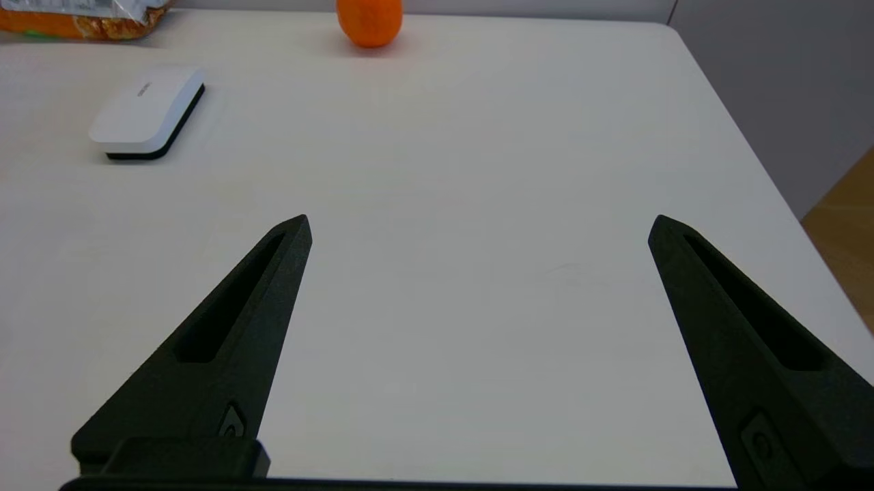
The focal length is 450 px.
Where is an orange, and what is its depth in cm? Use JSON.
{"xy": [369, 21], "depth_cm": 51.3}
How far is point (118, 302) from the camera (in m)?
0.309
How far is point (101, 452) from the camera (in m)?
0.063
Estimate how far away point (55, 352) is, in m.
0.279
